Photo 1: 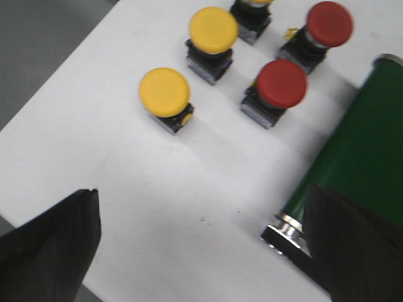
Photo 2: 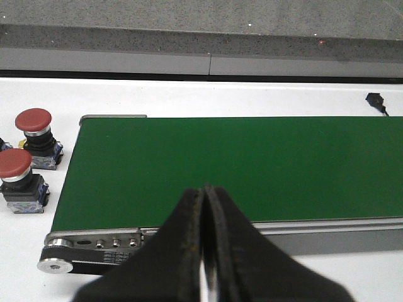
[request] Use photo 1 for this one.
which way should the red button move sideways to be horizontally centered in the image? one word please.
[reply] left
